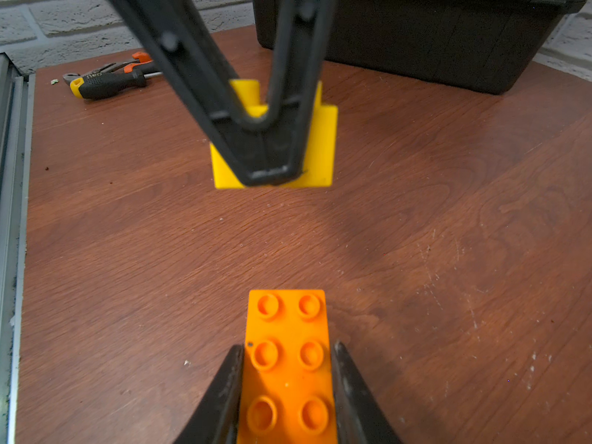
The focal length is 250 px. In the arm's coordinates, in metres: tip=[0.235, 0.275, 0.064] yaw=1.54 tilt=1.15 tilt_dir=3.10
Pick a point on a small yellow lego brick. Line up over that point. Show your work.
Small yellow lego brick: at (286, 412)
Spot straight below the gripper: (291, 359)
Offset right in the picture ≈ -0.002 m
Offset up in the picture ≈ -0.016 m
Picture right, in the arm's axes = (cos(yaw), sin(yaw)) = (cos(1.54), sin(1.54)) = (0.031, 1.000)
Picture up, in the arm's axes = (-sin(yaw), cos(yaw)) = (-1.000, 0.031)
Move = offset right * picture right + offset up * picture up = -0.002 * (0.031, 1.000) + (-0.016) * (-1.000, 0.031) = (0.016, -0.002) m
Target = tip + move = (0.235, 0.275) + (0.016, -0.002) = (0.251, 0.273) m
Length of the move = sqrt(0.016^2 + (-0.002)^2) = 0.016 m
Lined up before moving (within 0.02 m)? 0.016 < 0.02, so yes
